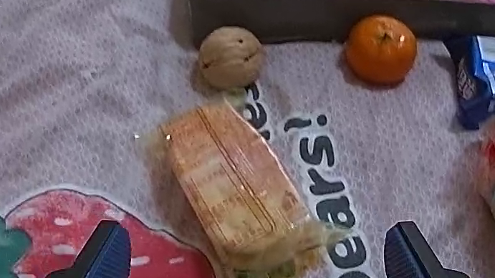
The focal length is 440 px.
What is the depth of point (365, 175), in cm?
19.9
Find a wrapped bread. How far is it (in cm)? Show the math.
Location: (237, 194)
Edge pixels: (200, 227), (278, 160)
Span in the image = √((278 − 200)² + (227 − 160)²) = 103 px
Physical span ≈ 3.9 cm
Distance from the camera = focal length × physical span ÷ span in the image = 440 × 3.9 ÷ 103 = 16.7 cm
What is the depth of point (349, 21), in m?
0.25
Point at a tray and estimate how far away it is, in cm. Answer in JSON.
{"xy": [312, 33], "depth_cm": 25.1}
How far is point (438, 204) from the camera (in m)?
0.18
